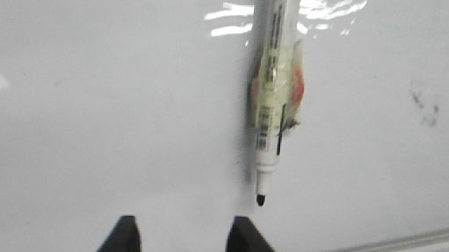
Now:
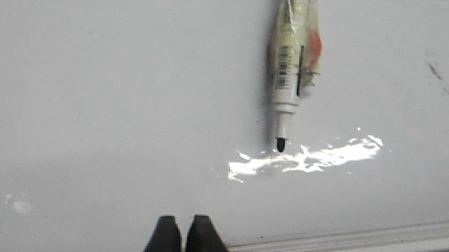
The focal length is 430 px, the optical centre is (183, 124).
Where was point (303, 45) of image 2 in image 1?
[285, 104]
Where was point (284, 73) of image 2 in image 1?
[265, 134]
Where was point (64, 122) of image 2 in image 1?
[40, 182]
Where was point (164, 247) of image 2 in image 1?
on the gripper
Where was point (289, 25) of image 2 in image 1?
[271, 85]
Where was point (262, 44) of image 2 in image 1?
[241, 84]
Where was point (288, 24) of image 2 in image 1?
[270, 83]
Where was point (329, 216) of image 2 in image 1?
[305, 241]
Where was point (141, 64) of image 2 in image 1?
[113, 116]
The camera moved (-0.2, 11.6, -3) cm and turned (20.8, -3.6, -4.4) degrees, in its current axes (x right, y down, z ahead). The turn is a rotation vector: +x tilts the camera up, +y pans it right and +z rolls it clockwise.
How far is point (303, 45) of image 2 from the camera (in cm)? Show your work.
Match in image 1: (285, 104)
Lens distortion: small
With the camera's turn undone = (285, 104) rotated by (-20.8, 3.6, 4.4) degrees = (316, 276)
Parallax in y = 276 - 45 = 231 px
Pixels from centre = 276 - 124 = 152 px
Depth = (focal length * move down - pixels from centre * move ahead) / parallax = (430 * 11.6 - 152 * (-3)) / 231 = (4988 - (-456)) / 231 = 5444 / 231 = 23.6 cm
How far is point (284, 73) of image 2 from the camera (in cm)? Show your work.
Match in image 1: (265, 134)
Lens distortion: small
With the camera's turn undone = (265, 134) rotated by (-20.8, 3.6, 4.4) degrees = (294, 309)
Parallax in y = 309 - 73 = 236 px
Pixels from centre = 309 - 124 = 185 px
Depth = (focal length * move down - pixels from centre * move ahead) / parallax = (430 * 11.6 - 185 * (-3)) / 236 = (4988 - (-555)) / 236 = 5543 / 236 = 23.5 cm
